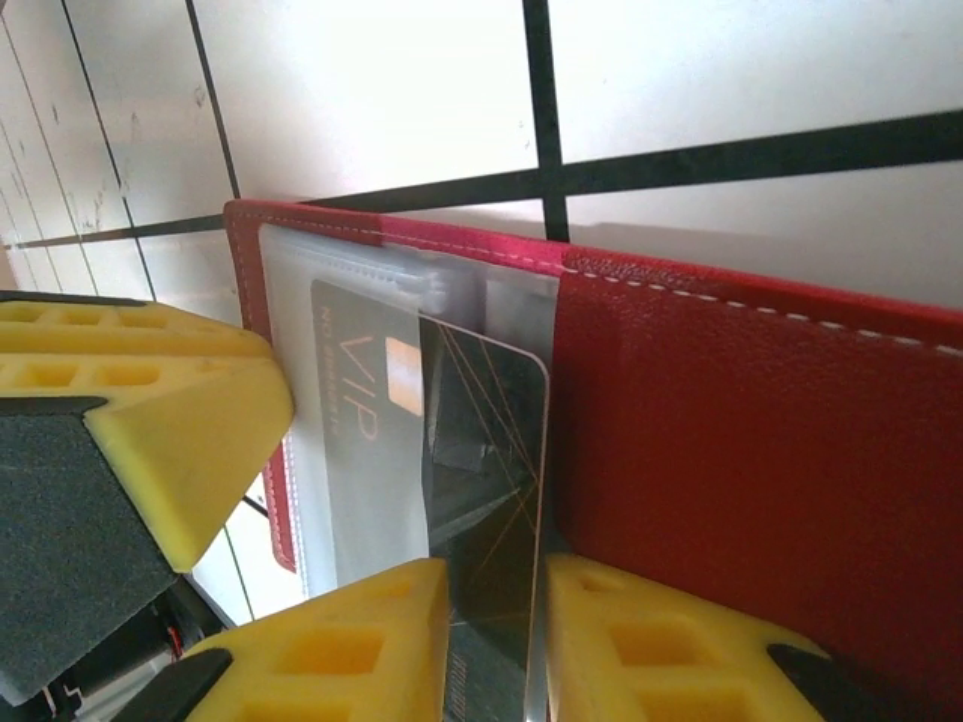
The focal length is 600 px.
**Question:** Please give the horizontal and the vertical move that line up the jaws with the thin dark credit card at (486, 387). Reply in plain English.
**Answer:** Translate 0.001 metres left and 0.033 metres up.

**Question:** Which direction, up or down in its own view, must the hand go to point right at the card holder at (757, 432)? Reply in plain English.
**Answer:** Up.

**Question:** The card holder at (757, 432), left or right of the fingertips, and how much? Reply in plain English.
**Answer:** I'd say 0.027 metres right.

